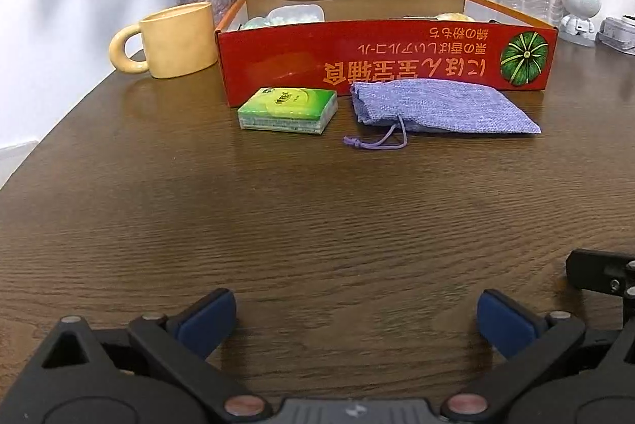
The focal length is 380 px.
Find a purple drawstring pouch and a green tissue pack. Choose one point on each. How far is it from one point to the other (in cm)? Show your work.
Purple drawstring pouch: at (439, 107), depth ≈ 28.5 cm
Green tissue pack: at (288, 110), depth ≈ 26.5 cm
Gap in the image plane ≈ 11.2 cm
Depth gap = 28.5 - 26.5 = 2.0 cm
Total distance = sqrt(gap in the image plane^2 + depth gap^2) = sqrt(11.2^2 + 2.0^2) = 11.4 cm
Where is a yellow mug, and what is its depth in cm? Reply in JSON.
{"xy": [171, 41], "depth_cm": 36.8}
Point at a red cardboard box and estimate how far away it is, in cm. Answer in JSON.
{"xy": [388, 61], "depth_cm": 31.3}
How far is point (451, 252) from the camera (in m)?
0.182
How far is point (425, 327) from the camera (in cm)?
14.8
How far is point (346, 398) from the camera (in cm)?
12.4
